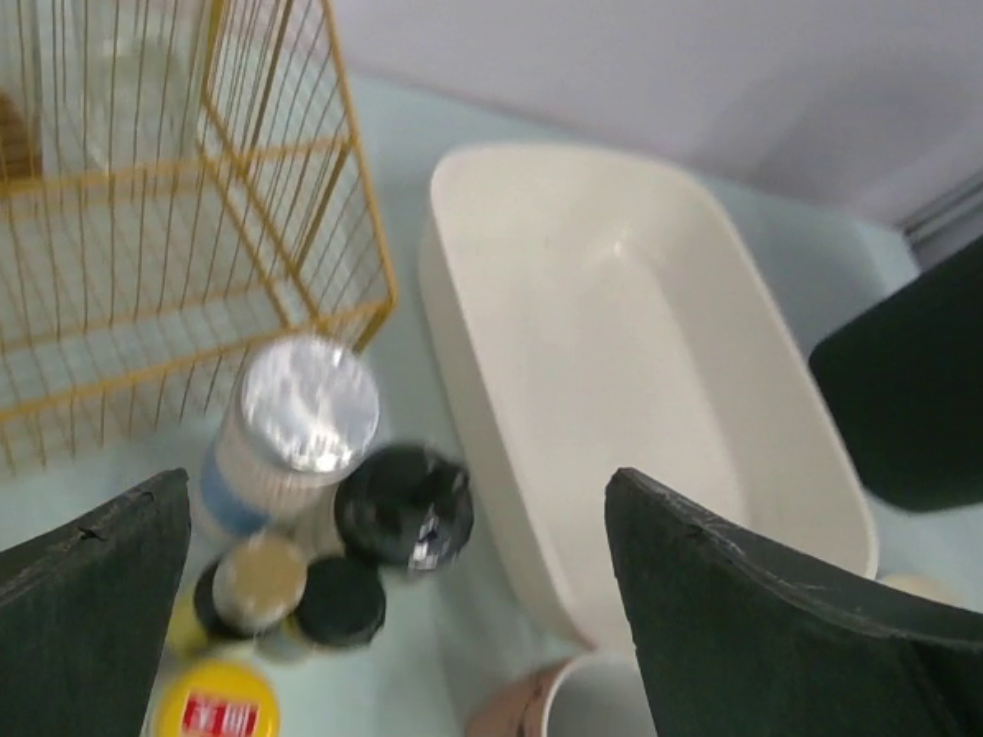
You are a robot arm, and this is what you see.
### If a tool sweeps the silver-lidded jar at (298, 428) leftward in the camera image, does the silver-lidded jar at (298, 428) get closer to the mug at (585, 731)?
no

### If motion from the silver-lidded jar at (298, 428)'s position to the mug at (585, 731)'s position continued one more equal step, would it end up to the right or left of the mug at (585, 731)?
right

